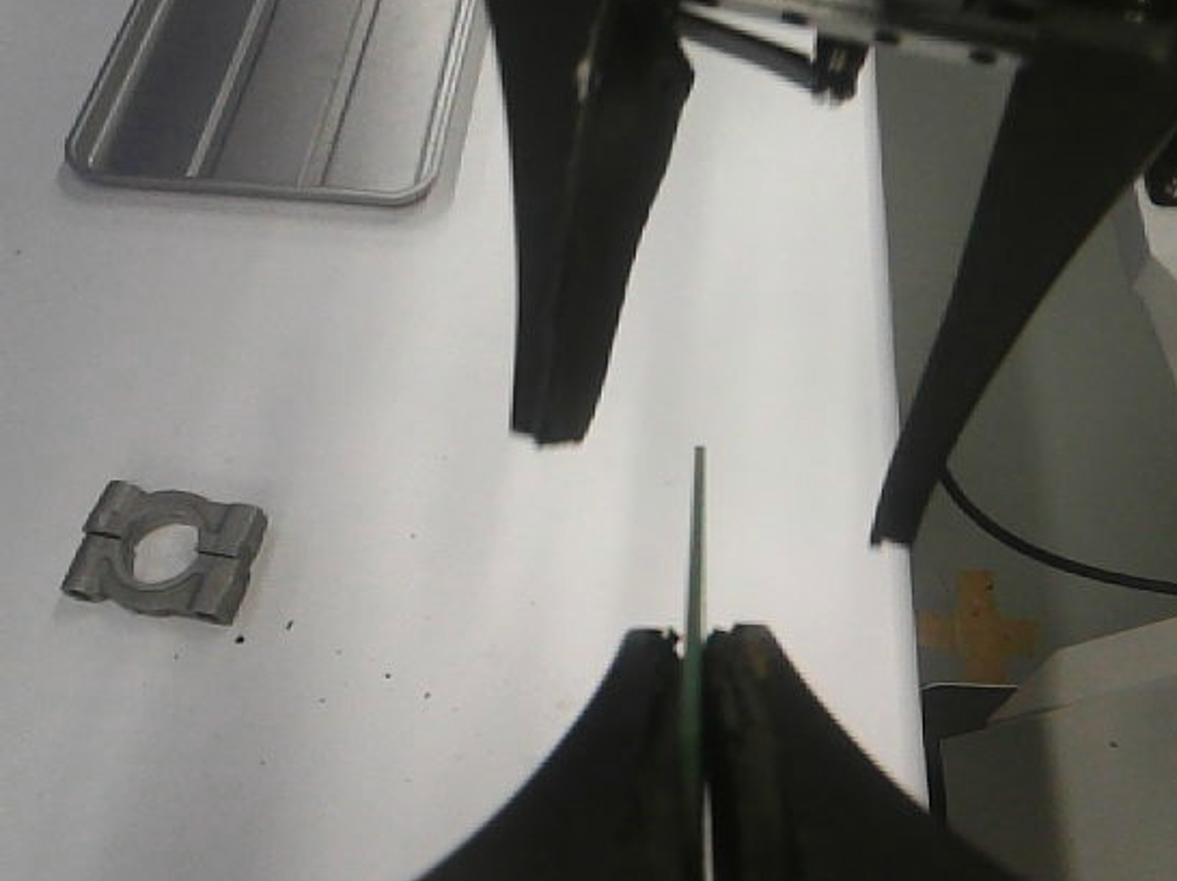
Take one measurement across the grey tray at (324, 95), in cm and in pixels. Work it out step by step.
Real size ≈ 15.2 cm
Edges: (89, 96), (468, 96)
Apparent size = 468 - 89 = 379 px
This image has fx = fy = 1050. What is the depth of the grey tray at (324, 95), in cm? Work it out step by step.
Depth = focal length × real size / apparent size = 1050 × 15.2 / 379 = 42.1 cm
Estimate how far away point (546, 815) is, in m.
0.077
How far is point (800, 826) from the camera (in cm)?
7.4
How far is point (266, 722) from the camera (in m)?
0.321
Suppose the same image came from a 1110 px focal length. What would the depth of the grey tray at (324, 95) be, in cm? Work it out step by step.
Depth = focal length × real size / apparent size = 1110 × 15.2 / 379 = 44.5 cm
